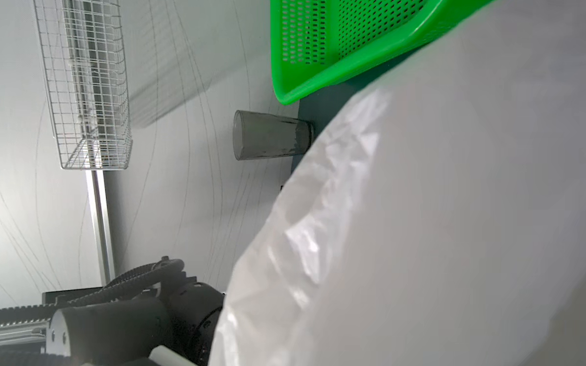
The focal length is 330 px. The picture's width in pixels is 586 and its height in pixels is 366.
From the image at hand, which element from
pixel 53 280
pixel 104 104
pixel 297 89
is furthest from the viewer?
pixel 53 280

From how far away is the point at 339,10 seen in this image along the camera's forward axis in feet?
1.778

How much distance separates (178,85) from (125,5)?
146mm

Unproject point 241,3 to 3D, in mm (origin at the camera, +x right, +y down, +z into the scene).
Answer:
(-100, -313, 652)

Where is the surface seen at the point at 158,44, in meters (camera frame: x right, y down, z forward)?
(-0.249, -0.236, 0.622)

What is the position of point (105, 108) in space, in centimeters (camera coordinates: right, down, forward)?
(-34.7, -12.5, 60.4)

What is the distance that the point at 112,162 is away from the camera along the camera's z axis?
2.064 ft

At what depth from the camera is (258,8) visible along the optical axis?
0.666m

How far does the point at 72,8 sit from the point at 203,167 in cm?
33.5

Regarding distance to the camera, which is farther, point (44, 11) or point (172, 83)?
point (172, 83)

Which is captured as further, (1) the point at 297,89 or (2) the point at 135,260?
(2) the point at 135,260

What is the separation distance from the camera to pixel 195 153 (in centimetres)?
71.0

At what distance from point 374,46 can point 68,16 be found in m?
0.502

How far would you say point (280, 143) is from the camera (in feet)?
2.047

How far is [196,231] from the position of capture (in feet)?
2.519

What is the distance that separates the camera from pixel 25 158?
1.949 feet

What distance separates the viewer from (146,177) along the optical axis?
27.19 inches

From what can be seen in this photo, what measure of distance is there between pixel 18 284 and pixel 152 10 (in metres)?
0.597

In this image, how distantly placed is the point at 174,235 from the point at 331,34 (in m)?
0.514

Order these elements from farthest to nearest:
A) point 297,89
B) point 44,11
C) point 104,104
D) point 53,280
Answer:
point 53,280
point 104,104
point 44,11
point 297,89

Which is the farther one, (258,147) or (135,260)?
(135,260)

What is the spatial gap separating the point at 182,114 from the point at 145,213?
221 mm

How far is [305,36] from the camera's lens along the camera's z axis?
1.823 ft
